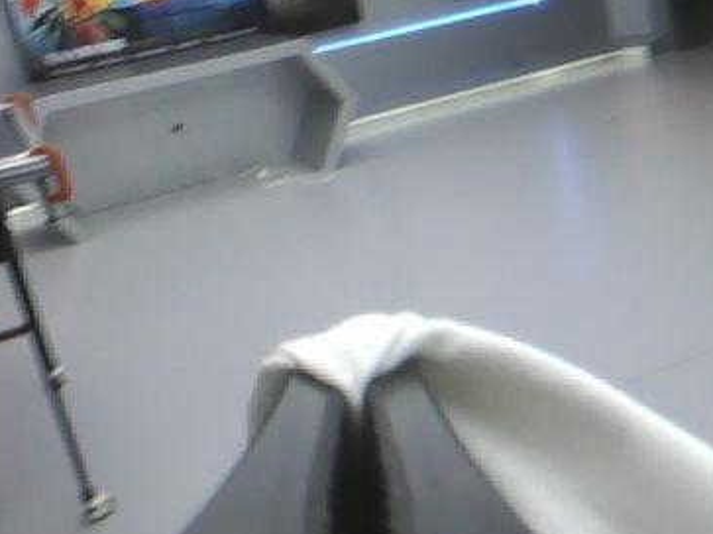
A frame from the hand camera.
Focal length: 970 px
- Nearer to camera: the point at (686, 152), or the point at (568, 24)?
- the point at (686, 152)
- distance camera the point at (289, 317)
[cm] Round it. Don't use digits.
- three hundred thirty-four centimetres
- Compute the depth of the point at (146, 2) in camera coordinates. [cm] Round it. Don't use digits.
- four hundred thirty-seven centimetres
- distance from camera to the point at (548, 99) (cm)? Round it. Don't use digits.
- five hundred forty-seven centimetres
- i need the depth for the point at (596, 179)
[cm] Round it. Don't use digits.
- four hundred seven centimetres
